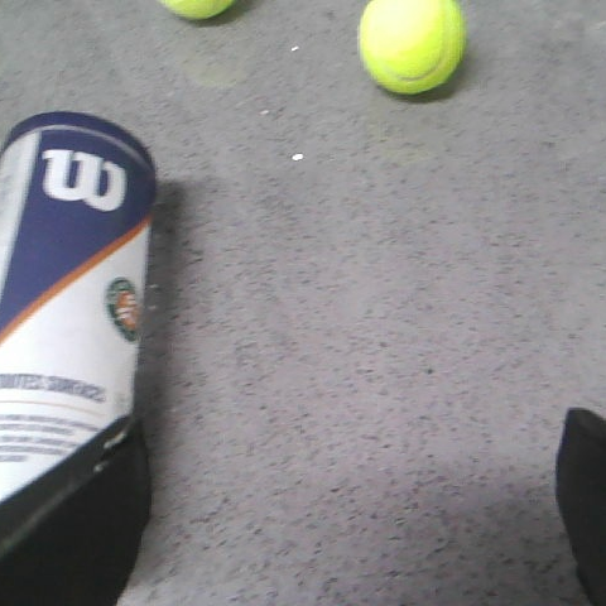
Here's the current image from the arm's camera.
Input: Is the Wilson yellow-green tennis ball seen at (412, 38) lost if only the left half of the frame is kept?
Output: yes
Input: Scanning this image right to left, as in Arabic, would you reach the Wilson yellow-green tennis ball after or before the centre?
Output: before
